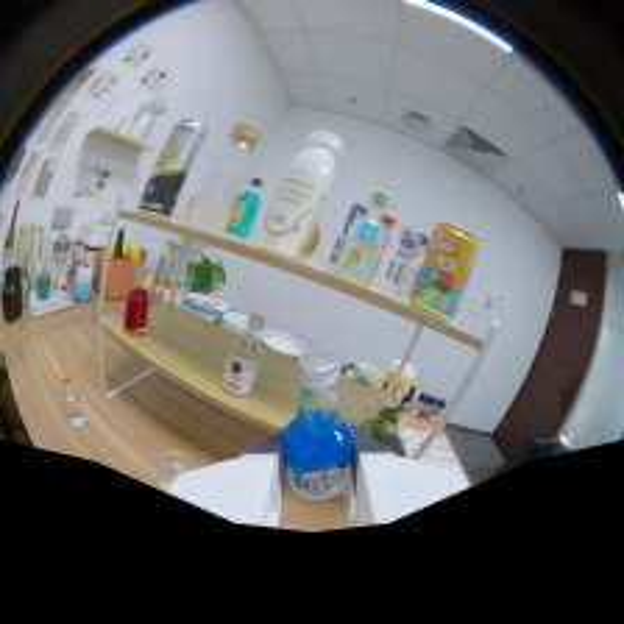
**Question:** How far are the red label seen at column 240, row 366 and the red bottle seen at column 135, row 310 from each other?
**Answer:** Around 18 cm

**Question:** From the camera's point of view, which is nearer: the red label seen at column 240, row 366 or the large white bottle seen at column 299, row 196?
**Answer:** The large white bottle

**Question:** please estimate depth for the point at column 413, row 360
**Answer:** Around 208 cm

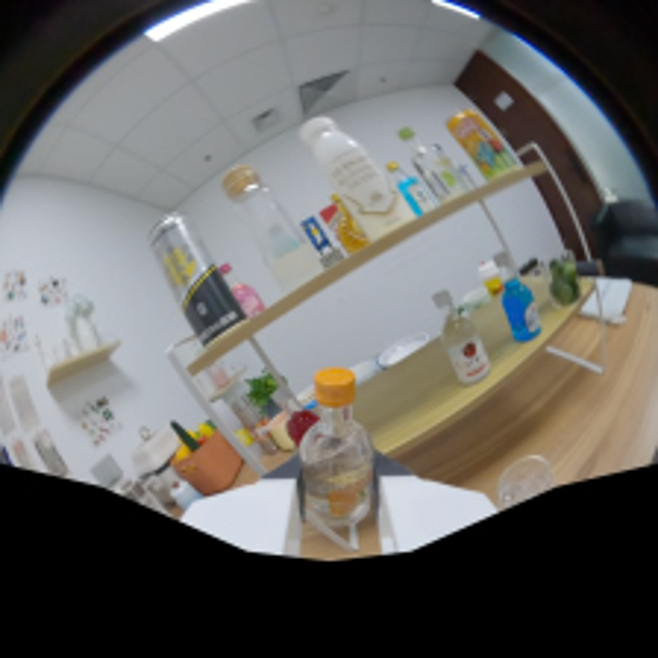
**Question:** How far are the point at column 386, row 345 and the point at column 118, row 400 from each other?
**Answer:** Around 190 cm

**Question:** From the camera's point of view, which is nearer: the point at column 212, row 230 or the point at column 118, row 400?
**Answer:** The point at column 118, row 400

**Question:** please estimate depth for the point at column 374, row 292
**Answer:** Around 203 cm

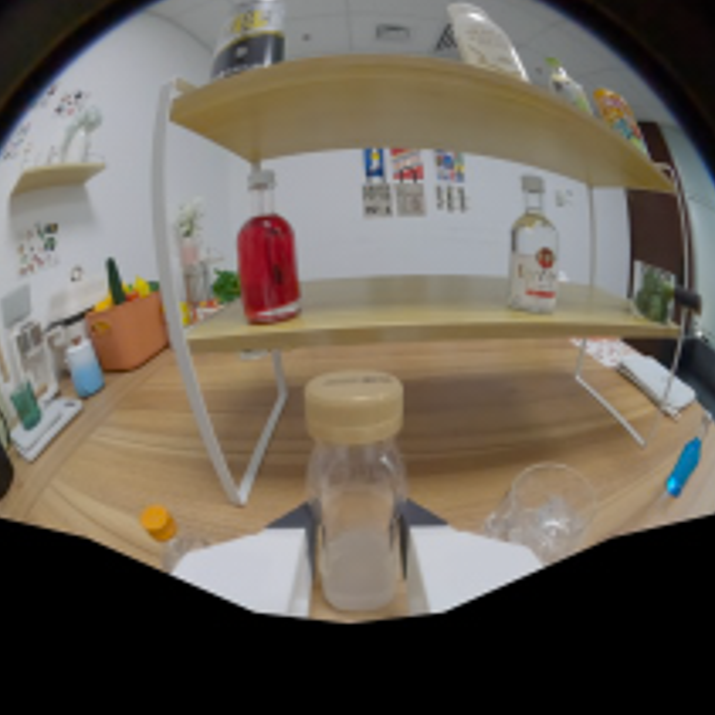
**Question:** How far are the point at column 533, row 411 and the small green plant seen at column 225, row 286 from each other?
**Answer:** Around 132 cm

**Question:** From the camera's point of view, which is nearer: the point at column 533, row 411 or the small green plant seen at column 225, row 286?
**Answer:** The point at column 533, row 411

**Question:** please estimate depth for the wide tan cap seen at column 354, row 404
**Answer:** Around 9 cm

